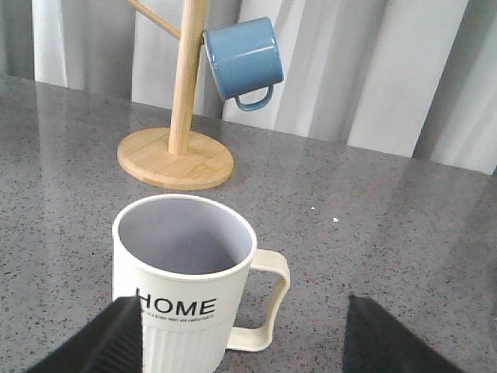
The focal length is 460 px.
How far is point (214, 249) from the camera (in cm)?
31.4
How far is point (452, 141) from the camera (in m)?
0.661
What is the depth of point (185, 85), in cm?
48.5
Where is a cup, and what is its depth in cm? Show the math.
Pixel: (185, 252)
Edges: (171, 194), (224, 352)
Size in the image = sqrt((224 - 171)**2 + (352 - 194)**2) = 167 px
Real size ~ 10.7 cm
Depth = focal length * real size / size in the image = 460 * 10.7 / 167 = 29.5 cm
